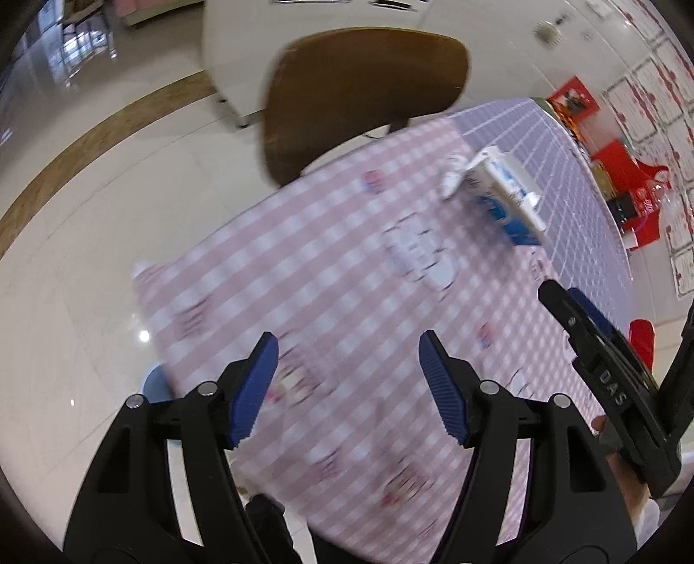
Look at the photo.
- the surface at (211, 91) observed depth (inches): 40
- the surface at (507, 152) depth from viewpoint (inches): 14
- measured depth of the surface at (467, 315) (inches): 9
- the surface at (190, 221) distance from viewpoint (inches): 33
